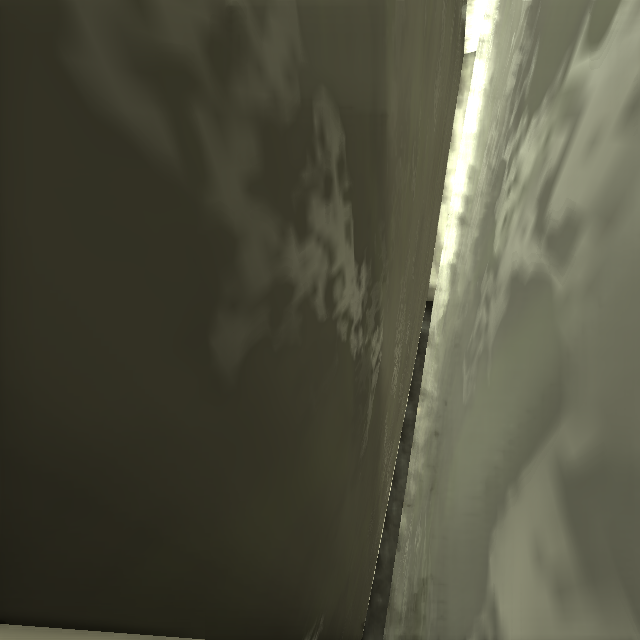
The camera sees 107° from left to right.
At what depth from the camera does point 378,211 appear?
0.843 feet

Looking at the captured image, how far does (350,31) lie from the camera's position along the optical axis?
0.139 metres

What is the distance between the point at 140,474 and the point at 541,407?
11.7cm

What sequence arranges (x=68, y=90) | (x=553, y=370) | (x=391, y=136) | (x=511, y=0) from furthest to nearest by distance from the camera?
1. (x=511, y=0)
2. (x=391, y=136)
3. (x=553, y=370)
4. (x=68, y=90)

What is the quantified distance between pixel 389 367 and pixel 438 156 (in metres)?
1.044

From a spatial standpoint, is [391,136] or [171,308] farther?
[391,136]

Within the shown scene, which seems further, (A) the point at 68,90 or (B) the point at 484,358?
(B) the point at 484,358

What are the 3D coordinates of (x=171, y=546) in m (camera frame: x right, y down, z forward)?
(-0.050, 0.076, 0.079)

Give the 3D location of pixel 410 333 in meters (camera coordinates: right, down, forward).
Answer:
(0.432, 0.064, 1.127)

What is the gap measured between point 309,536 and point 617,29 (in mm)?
318

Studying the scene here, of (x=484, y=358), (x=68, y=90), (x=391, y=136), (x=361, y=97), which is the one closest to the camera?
(x=68, y=90)

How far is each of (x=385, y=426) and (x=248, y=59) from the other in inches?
29.93

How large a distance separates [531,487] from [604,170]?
0.087 meters

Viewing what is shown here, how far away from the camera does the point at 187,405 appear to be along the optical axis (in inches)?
3.01

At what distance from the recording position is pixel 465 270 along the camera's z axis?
30.5cm

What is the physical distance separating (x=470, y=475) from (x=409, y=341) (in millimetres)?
1078

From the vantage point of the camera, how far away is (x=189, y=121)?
6.4cm

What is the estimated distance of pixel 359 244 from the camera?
0.214m

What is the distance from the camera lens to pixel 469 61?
2.223 metres

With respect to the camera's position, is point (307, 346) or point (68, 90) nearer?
point (68, 90)

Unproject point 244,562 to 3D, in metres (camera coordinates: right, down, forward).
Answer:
(-0.038, 0.124, 0.120)

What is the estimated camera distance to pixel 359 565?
2.007 ft

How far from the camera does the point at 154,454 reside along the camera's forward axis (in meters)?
0.069
